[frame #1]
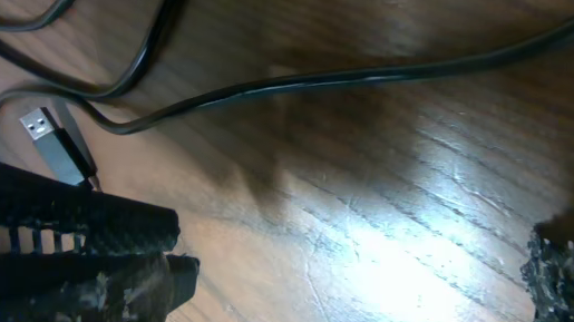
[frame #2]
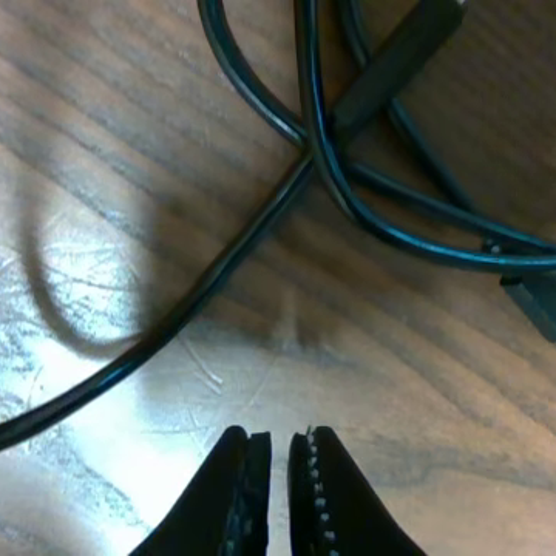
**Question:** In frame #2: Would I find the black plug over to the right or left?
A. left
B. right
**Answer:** B

